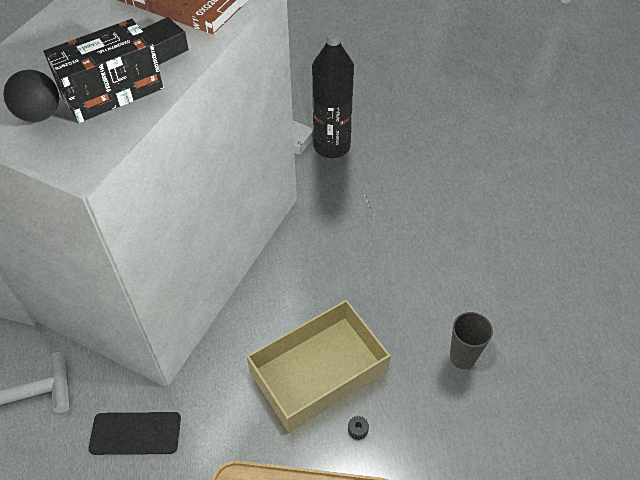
The distance from the camera to the box at (x=105, y=69) is 0.87 metres.
The 3D distance between the ball at (x=31, y=95) and the box at (x=105, y=69) comes to 0.10 metres.
The distance of the phone at (x=135, y=433) from pixel (x=239, y=167) is about 0.50 metres.
Between the phone at (x=135, y=433) and the ball at (x=31, y=95), the more distant from the lens is the phone.
